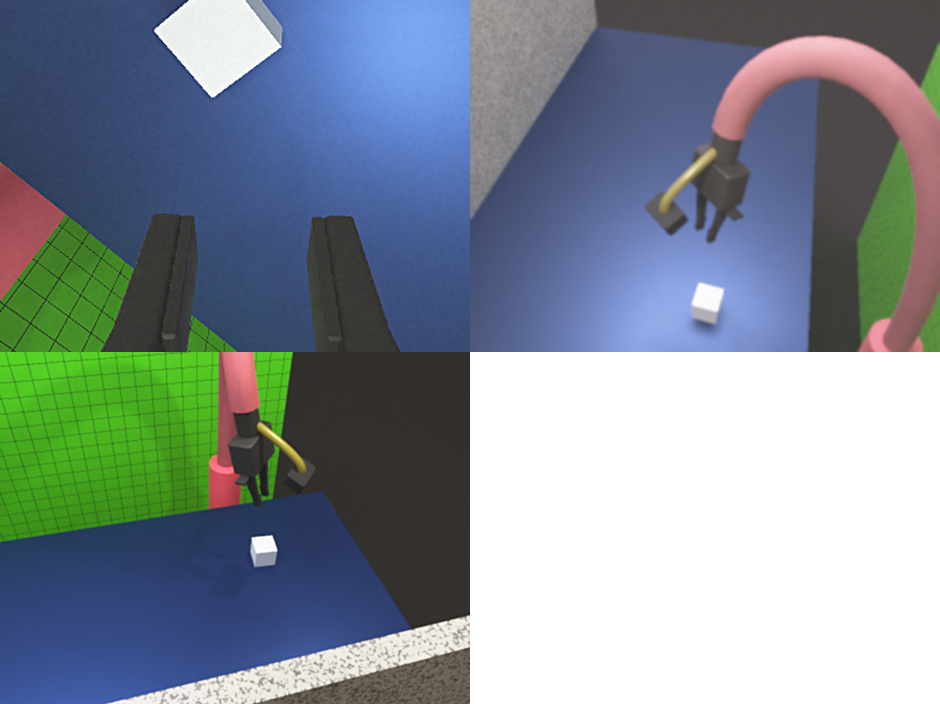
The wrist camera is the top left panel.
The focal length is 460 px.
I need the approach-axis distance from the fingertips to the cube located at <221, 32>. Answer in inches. 5.6in
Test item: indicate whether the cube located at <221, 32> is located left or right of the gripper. left
